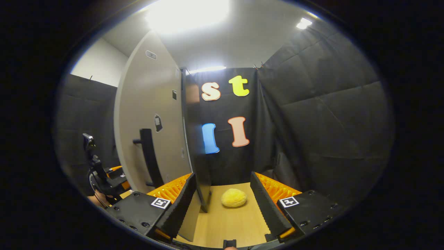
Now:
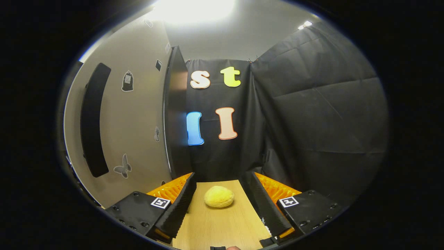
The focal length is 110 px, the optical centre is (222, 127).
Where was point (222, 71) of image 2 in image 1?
[230, 81]
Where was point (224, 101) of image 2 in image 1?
[235, 111]
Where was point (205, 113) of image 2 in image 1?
[219, 124]
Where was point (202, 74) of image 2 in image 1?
[211, 86]
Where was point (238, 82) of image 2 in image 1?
[247, 90]
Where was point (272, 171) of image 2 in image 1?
[283, 173]
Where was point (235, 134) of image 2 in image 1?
[247, 141]
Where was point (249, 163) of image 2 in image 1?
[261, 166]
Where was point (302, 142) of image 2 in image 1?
[306, 148]
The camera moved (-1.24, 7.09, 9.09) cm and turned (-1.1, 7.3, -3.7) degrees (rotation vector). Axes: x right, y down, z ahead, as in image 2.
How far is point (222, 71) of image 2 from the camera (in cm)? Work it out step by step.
Same point in image 1: (230, 81)
Lens distortion: too large to triangulate
Estimated depth ≈ 100.5 cm
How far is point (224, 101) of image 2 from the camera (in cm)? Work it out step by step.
Same point in image 1: (235, 111)
Lens distortion: small
With the camera's turn undone = (235, 111) rotated by (1.1, -7.3, 3.7) degrees = (222, 109)
Parallax in y = 109 − 101 = 8 px, too small to triangulate
Estimated depth ≈ 97.2 cm
